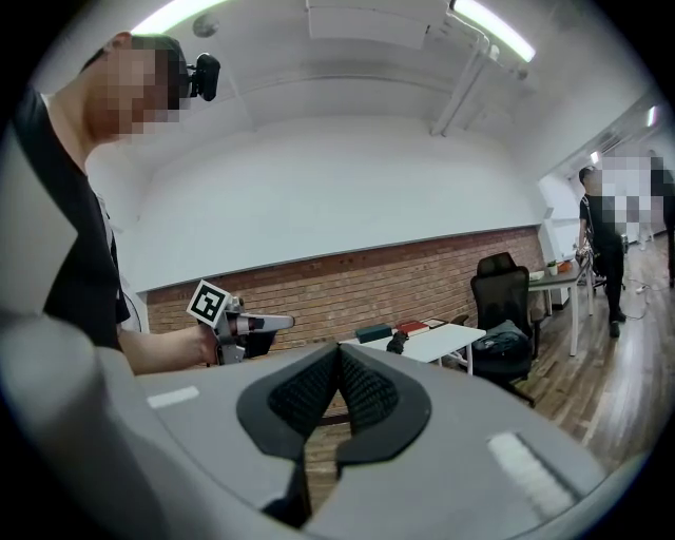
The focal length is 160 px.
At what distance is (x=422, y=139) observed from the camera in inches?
57.13

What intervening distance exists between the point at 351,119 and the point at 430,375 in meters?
2.226

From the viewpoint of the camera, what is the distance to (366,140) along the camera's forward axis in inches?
54.41

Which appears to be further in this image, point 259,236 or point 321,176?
point 321,176

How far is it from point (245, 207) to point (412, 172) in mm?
1580

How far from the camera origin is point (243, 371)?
0.060m

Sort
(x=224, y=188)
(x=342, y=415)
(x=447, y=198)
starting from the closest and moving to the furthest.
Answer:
(x=342, y=415) → (x=224, y=188) → (x=447, y=198)

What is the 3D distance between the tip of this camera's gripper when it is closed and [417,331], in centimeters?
106.7

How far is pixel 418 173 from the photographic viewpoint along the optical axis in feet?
4.414

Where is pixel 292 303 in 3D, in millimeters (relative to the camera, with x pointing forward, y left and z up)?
(1220, 379, -287)

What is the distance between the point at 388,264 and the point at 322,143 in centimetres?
133.3

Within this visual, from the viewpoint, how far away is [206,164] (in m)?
1.263

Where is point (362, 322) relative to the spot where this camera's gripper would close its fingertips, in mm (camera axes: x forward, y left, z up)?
(1110, -181, -384)

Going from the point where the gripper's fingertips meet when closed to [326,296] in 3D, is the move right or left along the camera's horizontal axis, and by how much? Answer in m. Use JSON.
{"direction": "left", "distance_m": 0.103}

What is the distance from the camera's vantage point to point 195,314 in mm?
213

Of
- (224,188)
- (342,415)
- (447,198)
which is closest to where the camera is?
(342,415)

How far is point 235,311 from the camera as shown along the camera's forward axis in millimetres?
254

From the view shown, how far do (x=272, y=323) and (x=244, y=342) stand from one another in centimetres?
8.1

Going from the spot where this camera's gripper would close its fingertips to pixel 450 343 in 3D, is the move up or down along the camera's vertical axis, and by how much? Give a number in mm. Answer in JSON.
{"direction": "down", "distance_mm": 341}

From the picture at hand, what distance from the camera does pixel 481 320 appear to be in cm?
108.8

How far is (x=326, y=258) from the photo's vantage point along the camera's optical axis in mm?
1295

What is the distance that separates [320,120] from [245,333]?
6.945 feet

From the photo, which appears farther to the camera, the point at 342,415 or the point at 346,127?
the point at 346,127

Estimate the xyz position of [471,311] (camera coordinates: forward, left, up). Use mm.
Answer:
(1268, -1287, -436)

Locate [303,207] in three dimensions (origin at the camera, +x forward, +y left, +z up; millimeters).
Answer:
(1212, 297, 480)

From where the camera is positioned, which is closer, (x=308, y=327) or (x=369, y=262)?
(x=308, y=327)

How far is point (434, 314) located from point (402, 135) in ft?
6.333
